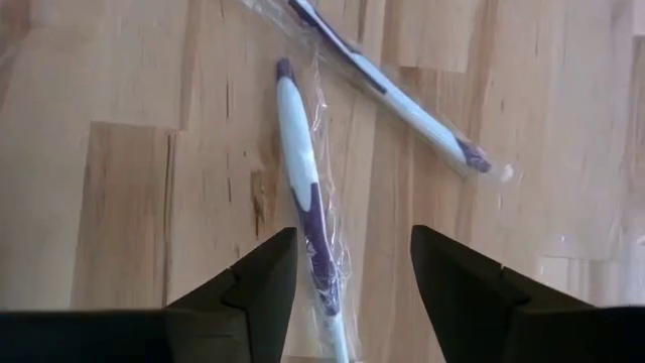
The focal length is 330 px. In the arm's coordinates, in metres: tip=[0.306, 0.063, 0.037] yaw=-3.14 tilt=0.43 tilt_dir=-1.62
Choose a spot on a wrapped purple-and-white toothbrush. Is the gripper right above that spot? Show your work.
Wrapped purple-and-white toothbrush: at (302, 183)
Spot straight below the gripper: (349, 227)
Offset right in the picture ≈ -0.021 m
Offset up in the picture ≈ 0.020 m
Picture right, in the arm's axes = (cos(yaw), sin(yaw)) = (cos(-3.14), sin(-3.14)) = (-1.000, -0.002)
Picture up, in the arm's axes = (-sin(yaw), cos(yaw)) = (0.002, -1.000)
Move = offset right * picture right + offset up * picture up = -0.021 * (-1.000, -0.002) + 0.020 * (0.002, -1.000) = (0.021, -0.020) m
Target = tip + move = (0.306, 0.063) + (0.021, -0.020) = (0.327, 0.043) m
Length of the move = sqrt(0.021^2 + (-0.020)^2) = 0.029 m
Lined up (within 0.02 m)? 0.029 >= 0.02, so no
